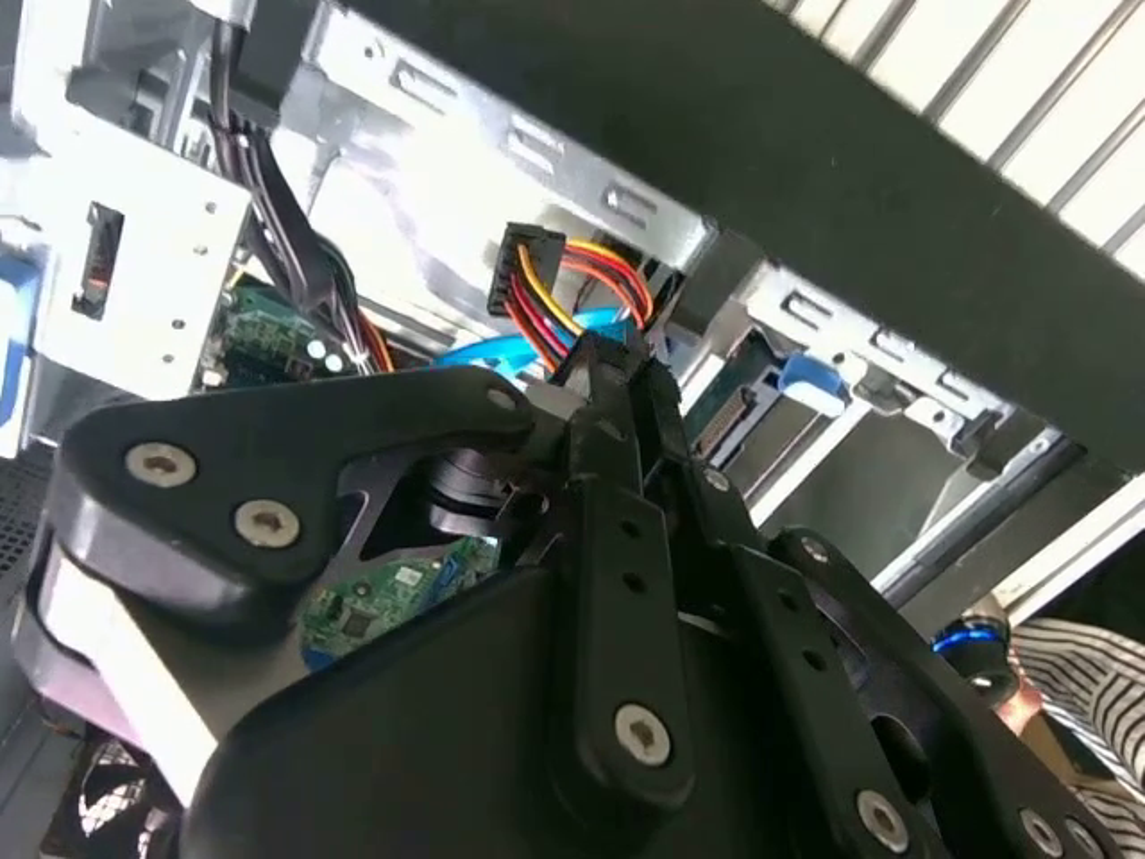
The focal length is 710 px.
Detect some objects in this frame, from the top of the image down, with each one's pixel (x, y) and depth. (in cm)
- black cable bundle: [301, 263]; 19.3 cm
- green circuit board: [262, 340]; 32.5 cm
- green circuit board: [342, 618]; 43.0 cm

